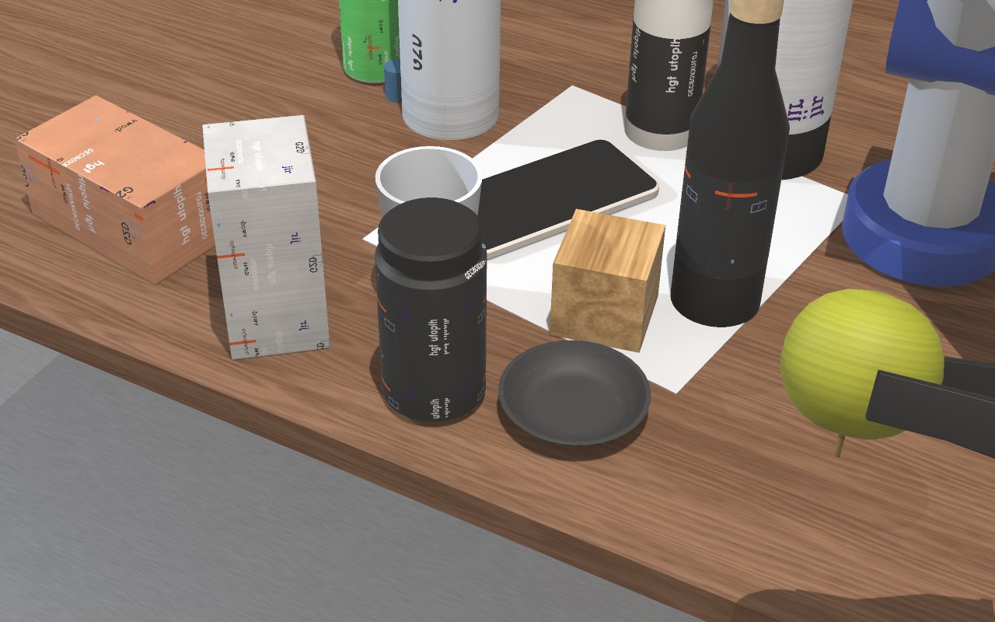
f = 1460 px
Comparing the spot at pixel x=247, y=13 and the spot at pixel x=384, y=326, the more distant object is the spot at pixel x=247, y=13.
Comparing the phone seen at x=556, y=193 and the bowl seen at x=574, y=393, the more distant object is the phone.
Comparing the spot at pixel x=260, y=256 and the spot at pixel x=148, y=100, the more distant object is the spot at pixel x=148, y=100.
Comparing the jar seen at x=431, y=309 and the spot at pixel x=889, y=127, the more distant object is the spot at pixel x=889, y=127.
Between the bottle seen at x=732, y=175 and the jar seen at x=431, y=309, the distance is 20.3 cm.
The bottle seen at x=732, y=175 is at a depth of 87.2 cm.
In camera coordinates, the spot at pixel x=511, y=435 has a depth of 87.3 cm.
